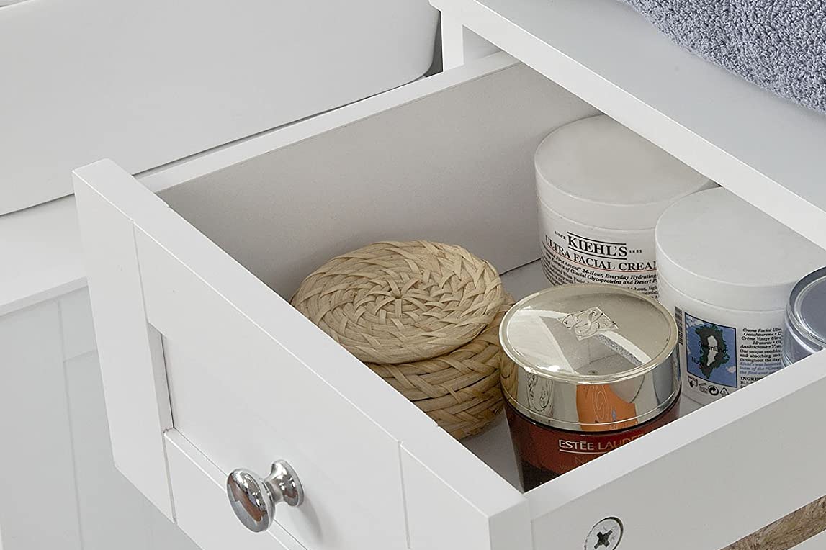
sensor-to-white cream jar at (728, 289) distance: 98.9 centimetres
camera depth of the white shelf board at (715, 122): 96.1 centimetres
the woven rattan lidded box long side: 8.9 centimetres
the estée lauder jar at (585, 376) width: 7.4 centimetres
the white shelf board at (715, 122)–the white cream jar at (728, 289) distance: 7.2 centimetres
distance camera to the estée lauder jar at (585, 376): 93.7 centimetres
